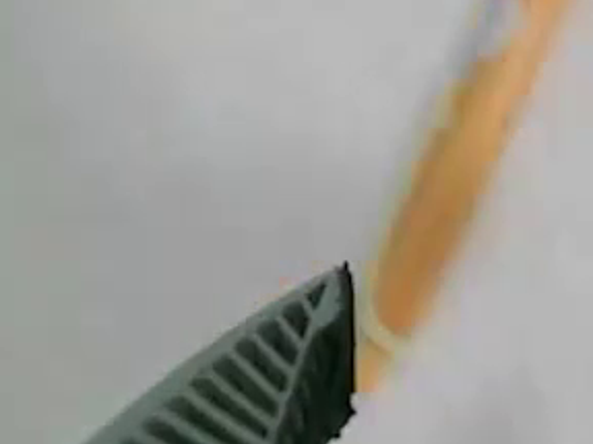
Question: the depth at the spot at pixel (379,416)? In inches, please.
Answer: approximately 7.3 in

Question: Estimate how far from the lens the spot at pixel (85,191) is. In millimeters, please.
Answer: approximately 203 mm

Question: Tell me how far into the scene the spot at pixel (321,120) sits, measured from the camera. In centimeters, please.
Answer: approximately 18.3 cm

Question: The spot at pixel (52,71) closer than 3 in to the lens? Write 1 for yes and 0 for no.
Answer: 0

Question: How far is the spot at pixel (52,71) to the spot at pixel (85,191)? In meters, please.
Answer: approximately 0.026 m

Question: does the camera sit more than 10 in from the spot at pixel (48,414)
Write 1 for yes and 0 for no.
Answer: 0

